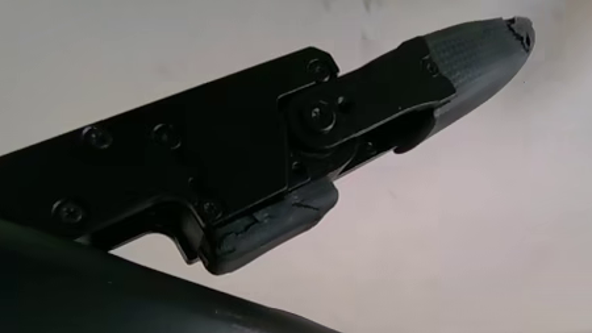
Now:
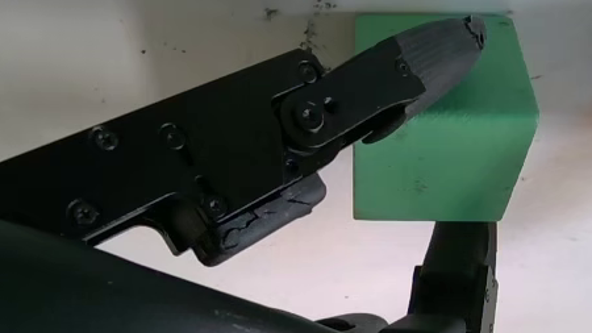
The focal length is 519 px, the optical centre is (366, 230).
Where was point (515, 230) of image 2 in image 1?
[545, 84]
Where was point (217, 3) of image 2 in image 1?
out of view
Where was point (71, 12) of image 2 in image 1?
out of view
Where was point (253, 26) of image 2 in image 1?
out of view
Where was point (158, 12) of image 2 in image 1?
out of view
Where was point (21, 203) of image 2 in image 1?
on the gripper
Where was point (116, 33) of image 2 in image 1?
out of view
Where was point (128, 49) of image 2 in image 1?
out of view
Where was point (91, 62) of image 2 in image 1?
out of view
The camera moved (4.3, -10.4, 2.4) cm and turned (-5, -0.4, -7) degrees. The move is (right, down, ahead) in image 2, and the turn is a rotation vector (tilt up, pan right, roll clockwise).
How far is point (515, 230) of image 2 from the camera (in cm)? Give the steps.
In image 1: (545, 84)
Lens distortion: small
With the camera's turn undone = (545, 84) rotated by (5, 0.4, 7) degrees = (574, 58)
Parallax in y = 58 - 230 = -172 px
Pixels from centre = 58 - 230 = -172 px
Depth = (focal length · move down - pixels from centre · move ahead) / parallax = (519 · (-10.4) - (-172) · 2.4) / (-172) = (-5397.6 - (-412.8)) / (-172) = -4984.8 / (-172) = 29.0 cm
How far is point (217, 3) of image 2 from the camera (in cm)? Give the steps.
In image 1: out of view, so can't triangulate
Depth ≈ 15.4 cm
